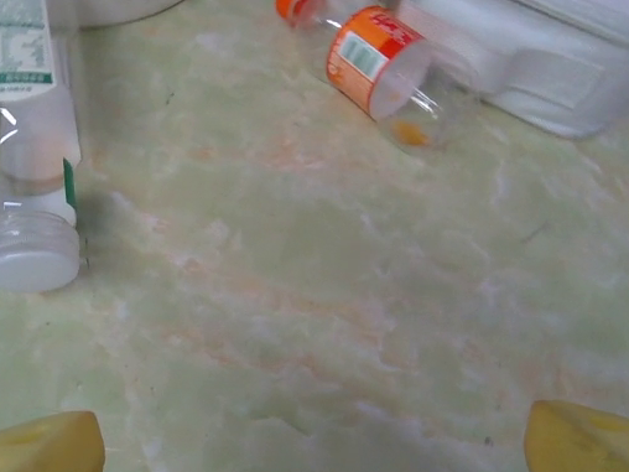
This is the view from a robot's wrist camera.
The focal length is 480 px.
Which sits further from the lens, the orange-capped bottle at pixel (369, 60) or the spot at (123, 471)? The orange-capped bottle at pixel (369, 60)
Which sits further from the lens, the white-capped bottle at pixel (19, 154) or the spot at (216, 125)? The spot at (216, 125)
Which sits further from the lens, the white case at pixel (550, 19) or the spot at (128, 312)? The white case at pixel (550, 19)
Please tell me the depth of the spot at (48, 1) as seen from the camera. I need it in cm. Approximately 25.9 cm
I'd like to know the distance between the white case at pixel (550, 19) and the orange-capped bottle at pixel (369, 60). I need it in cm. Approximately 11.1 cm
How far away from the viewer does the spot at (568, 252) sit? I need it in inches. Approximately 11.8 in
